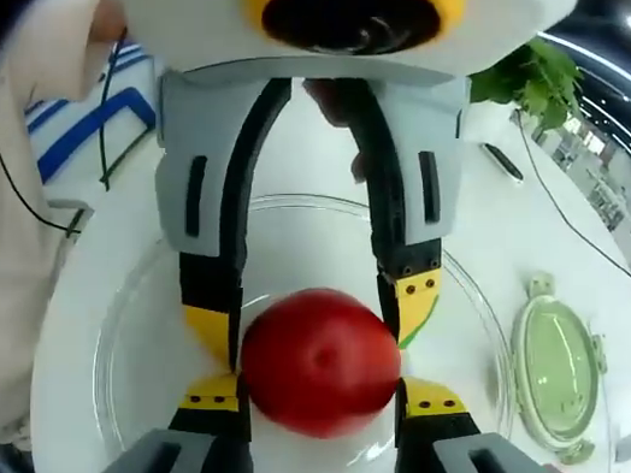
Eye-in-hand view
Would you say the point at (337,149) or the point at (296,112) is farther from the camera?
point at (296,112)
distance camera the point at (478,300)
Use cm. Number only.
17.7
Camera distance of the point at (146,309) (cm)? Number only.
13.8
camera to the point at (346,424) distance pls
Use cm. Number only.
7.8
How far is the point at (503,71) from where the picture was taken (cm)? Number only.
25.8
